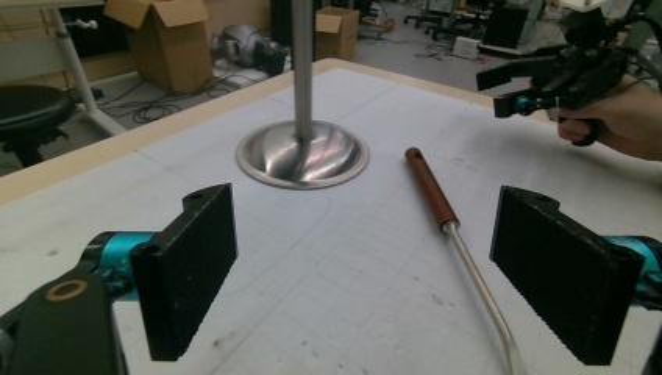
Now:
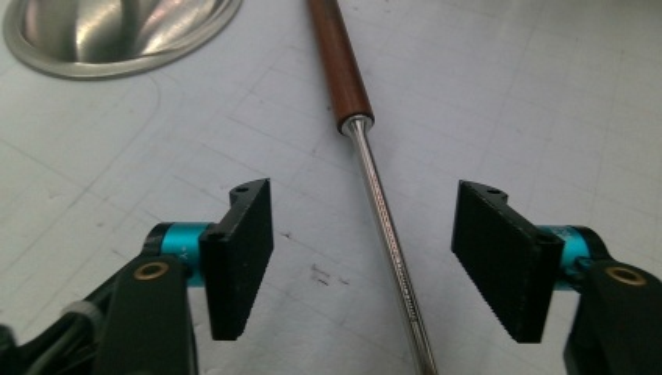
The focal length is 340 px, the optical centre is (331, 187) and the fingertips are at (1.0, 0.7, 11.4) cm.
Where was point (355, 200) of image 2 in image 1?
[451, 266]
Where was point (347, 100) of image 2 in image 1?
[445, 213]
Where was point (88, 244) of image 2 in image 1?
[304, 268]
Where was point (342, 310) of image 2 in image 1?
[453, 317]
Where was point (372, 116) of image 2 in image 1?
[459, 222]
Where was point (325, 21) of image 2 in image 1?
[422, 172]
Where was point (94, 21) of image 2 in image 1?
[278, 153]
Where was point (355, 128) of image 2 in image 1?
[450, 227]
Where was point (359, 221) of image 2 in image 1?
[455, 276]
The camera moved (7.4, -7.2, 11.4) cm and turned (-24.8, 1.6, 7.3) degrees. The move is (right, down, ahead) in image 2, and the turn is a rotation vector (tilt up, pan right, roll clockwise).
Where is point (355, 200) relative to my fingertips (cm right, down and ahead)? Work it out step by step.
In image 1: (451, 266)
Lens distortion: small
With the camera's turn undone = (451, 266) rotated by (24.8, -1.6, -7.3) degrees = (440, 101)
Disparity in y = 101 - 200 = -99 px
Pixels from centre = 101 - 187 = -86 px
Depth = (focal length × move down - pixels from centre × move ahead) / disparity = (340 × (-7.2) - (-86) × 11.4) / (-99) = (-2448 - (-980.4)) / (-99) = -1467.6 / (-99) = 14.8 cm
Right of the camera = (x - centre x) × depth / focal length = (355 - 331) × 14.8 / 340 = 1.0 cm
Down from the camera = (y - centre y) × depth / focal length = (200 - 187) × 14.8 / 340 = 0.6 cm
Offset = (right, down, depth) - fingertips = (1.0, 0.6, 14.8) - (1.0, 0.7, 11.4) = (0.0, -0.1, 3.4) cm
Between the fingers? no
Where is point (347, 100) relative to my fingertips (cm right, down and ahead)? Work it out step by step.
In image 1: (445, 213)
Lens distortion: small
With the camera's turn undone = (445, 213) rotated by (24.8, -1.6, -7.3) degrees = (435, 46)
Disparity in x = 435 - 347 = 88 px
Pixels from centre = 435 - 331 = 104 px
Depth = (focal length × move right - pixels from centre × move ahead) / disparity = (340 × 7.4 - 104 × 11.4) / 88 = (2516 - 1185.6) / 88 = 1330.4 / 88 = 15.1 cm
Right of the camera = (x - centre x) × depth / focal length = (347 - 331) × 15.1 / 340 = 0.7 cm
Down from the camera = (y - centre y) × depth / focal length = (100 - 187) × 15.1 / 340 = -3.9 cm
Offset = (right, down, depth) - fingertips = (0.7, -3.9, 15.1) - (1.0, 0.7, 11.4) = (-0.3, -4.6, 3.7) cm
Between the fingers? no
